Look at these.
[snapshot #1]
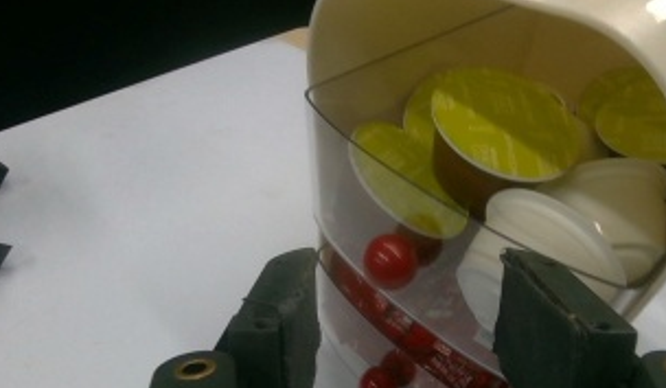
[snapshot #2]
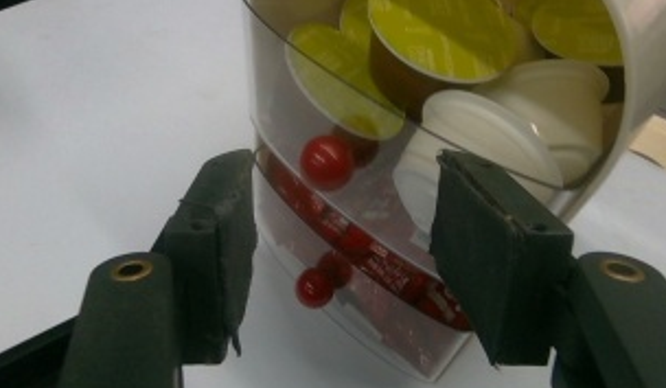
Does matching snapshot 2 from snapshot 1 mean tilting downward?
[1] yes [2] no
1
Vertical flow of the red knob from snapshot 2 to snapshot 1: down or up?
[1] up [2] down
2
